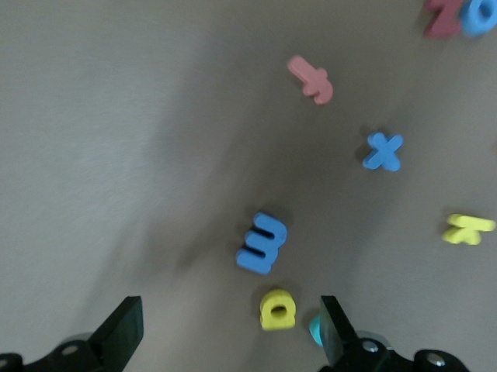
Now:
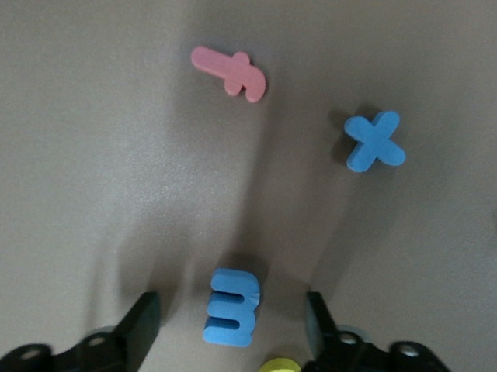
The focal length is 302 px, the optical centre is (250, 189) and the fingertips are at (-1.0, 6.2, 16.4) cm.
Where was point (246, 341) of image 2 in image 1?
[266, 269]
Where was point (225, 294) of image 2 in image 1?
[261, 232]
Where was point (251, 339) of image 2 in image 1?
[270, 269]
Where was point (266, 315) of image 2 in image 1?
[283, 254]
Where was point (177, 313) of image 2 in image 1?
[218, 241]
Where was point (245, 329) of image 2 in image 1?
[268, 260]
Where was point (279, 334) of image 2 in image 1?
[287, 271]
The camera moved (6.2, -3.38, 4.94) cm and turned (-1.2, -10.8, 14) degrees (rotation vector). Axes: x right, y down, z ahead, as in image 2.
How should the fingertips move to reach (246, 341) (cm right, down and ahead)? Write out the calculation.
Same point in image 1: (266, 269)
Lens distortion: small
Without the rotation = (266, 269) rotated by (1.2, 10.8, -14) degrees = (343, 251)
Disparity in x = 343 - 246 = 97 px
Pixels from centre = 343 - 250 = 93 px
Depth = (focal length * move right - pixels from centre * move ahead) / disparity = (302 * 6.2 - 93 * 4.94) / 97 = (1872.4 - 459.42) / 97 = 1412.98 / 97 = 14.6 cm
Right of the camera = (x - centre x) * depth / focal length = (246 - 250) * 14.6 / 302 = -0.2 cm
Down from the camera = (y - centre y) * depth / focal length = (341 - 189) * 14.6 / 302 = 7.3 cm
Offset = (right, down, depth) - fingertips = (-0.2, 7.3, 14.6) - (-1.0, 6.2, 16.4) = (0.8, 1.1, -1.8) cm
Between the fingers? yes
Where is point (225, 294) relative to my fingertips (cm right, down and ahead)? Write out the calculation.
Same point in image 1: (261, 232)
Lens distortion: small
Without the rotation = (261, 232) rotated by (1.2, 10.8, -14) degrees = (328, 216)
Disparity in x = 328 - 225 = 103 px
Pixels from centre = 328 - 250 = 78 px
Depth = (focal length * move right - pixels from centre * move ahead) / disparity = (302 * 6.2 - 78 * 4.94) / 103 = (1872.4 - 385.32) / 103 = 1487.08 / 103 = 14.4 cm
Right of the camera = (x - centre x) * depth / focal length = (225 - 250) * 14.4 / 302 = -1.2 cm
Down from the camera = (y - centre y) * depth / focal length = (294 - 189) * 14.4 / 302 = 5.0 cm
Offset = (right, down, depth) - fingertips = (-1.2, 5.0, 14.4) - (-1.0, 6.2, 16.4) = (-0.2, -1.2, -2.0) cm
Between the fingers? maybe
